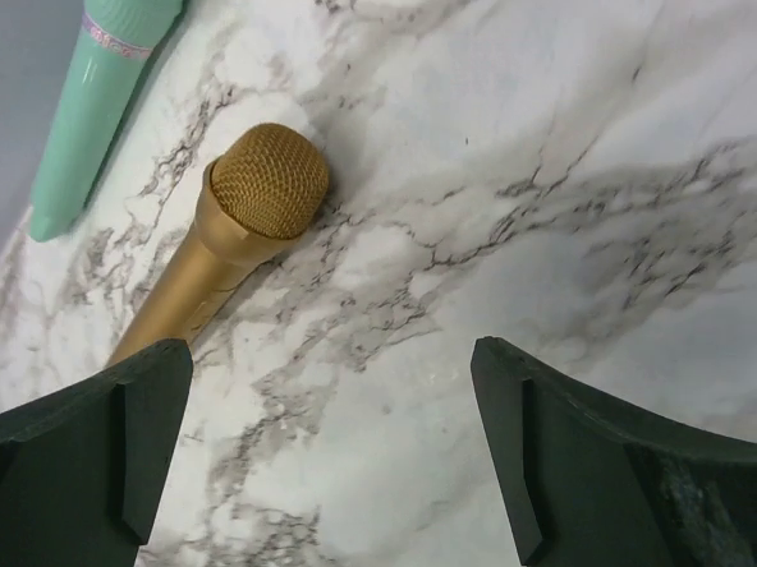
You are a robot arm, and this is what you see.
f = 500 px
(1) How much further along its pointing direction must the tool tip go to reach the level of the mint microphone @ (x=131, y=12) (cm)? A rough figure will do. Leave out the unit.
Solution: 18
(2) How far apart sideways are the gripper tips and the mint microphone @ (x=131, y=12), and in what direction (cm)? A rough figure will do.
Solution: 10 left
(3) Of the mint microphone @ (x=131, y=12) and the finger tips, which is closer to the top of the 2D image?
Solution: the mint microphone @ (x=131, y=12)
